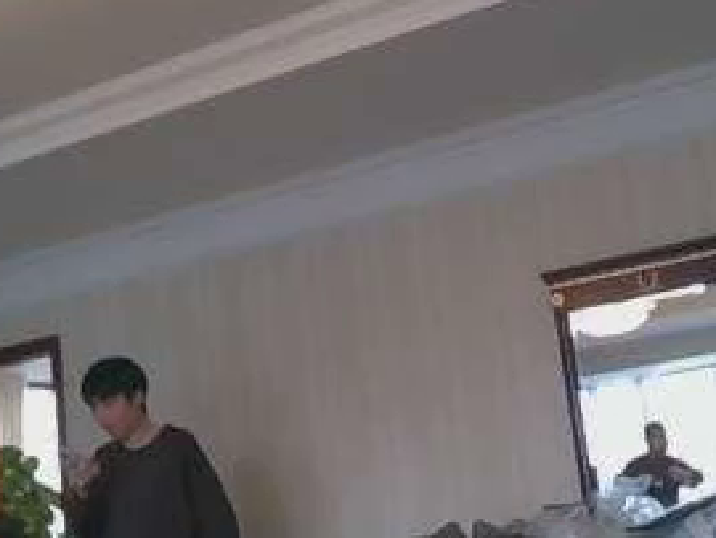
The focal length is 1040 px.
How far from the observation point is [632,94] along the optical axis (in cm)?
374.6

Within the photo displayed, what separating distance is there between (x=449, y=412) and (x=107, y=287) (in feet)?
5.92

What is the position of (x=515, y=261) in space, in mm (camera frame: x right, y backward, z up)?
(595, -3885, 26)

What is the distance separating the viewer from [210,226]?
4584 mm

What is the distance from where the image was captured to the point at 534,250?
3.86 metres

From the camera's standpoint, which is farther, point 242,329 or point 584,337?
point 242,329

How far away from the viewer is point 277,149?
3.98 m

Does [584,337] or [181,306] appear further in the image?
[181,306]

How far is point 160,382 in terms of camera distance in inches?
180.82

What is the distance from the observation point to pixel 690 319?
3513mm

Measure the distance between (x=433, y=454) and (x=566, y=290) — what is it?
2.654 feet

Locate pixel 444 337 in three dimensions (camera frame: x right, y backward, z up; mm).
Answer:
(334, -3979, -269)

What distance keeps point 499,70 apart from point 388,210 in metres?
0.90

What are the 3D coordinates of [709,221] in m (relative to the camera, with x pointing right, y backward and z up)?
(1.227, -3.570, 0.165)

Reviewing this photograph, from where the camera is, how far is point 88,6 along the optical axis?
3050 mm

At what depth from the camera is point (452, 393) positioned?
392.7cm

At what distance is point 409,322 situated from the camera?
13.314 ft

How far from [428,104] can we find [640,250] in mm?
916

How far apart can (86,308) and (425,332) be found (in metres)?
1.73

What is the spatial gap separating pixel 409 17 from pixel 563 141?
102.4 centimetres
